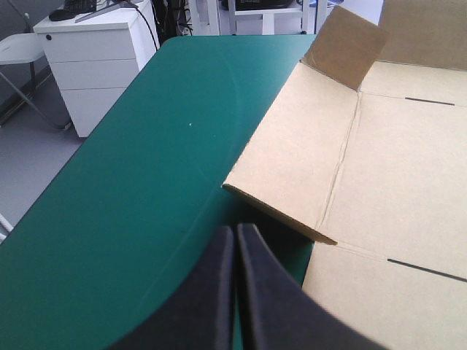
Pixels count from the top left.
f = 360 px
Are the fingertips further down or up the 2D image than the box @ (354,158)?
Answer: In the 2D image, the fingertips appear further down.
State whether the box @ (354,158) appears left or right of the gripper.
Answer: Right, judging by the image.
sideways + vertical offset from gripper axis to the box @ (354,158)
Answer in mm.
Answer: Move the gripper 141 millimeters right and 75 millimeters down.
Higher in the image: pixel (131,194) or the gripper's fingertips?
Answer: Pixel (131,194) is higher in the image.
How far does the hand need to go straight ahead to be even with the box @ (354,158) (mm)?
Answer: 280 millimeters in the pointing direction.
